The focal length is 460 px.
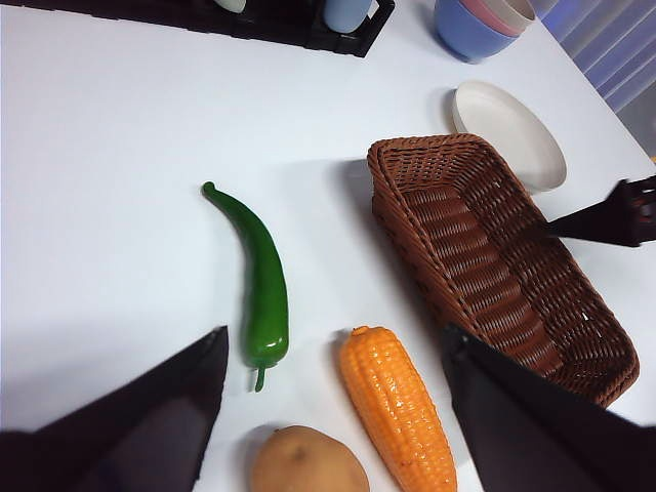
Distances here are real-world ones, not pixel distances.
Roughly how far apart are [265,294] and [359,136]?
0.274m

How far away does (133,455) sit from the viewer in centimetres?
8.1

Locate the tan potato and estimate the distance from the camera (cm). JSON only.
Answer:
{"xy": [309, 462], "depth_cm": 26.3}

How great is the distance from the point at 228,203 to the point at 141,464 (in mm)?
322

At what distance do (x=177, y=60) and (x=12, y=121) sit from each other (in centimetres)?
17.4

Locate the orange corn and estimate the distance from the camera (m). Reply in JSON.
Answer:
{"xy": [399, 411], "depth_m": 0.319}

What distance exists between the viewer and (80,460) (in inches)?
2.64

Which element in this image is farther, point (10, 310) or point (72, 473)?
point (10, 310)

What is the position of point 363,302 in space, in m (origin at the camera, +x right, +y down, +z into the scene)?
(0.025, 0.051, 0.419)

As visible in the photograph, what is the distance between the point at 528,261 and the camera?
497 millimetres

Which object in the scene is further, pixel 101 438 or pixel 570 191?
pixel 570 191

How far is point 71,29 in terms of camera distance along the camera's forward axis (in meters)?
0.432

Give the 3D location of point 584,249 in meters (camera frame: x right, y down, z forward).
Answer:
(0.337, 0.004, 0.634)

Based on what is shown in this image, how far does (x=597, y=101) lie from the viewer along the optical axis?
3.287 feet

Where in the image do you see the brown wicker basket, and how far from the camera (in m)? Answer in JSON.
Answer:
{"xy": [492, 257], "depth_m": 0.512}

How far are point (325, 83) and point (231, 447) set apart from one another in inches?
16.98

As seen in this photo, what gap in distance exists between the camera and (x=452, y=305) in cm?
38.0

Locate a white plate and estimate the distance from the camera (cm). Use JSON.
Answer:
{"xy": [509, 134], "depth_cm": 71.9}

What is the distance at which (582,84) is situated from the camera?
3.348 feet

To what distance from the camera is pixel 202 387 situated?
109 mm

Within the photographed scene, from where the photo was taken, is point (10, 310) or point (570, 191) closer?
point (10, 310)

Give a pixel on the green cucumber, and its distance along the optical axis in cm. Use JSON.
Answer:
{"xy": [268, 288], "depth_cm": 34.9}
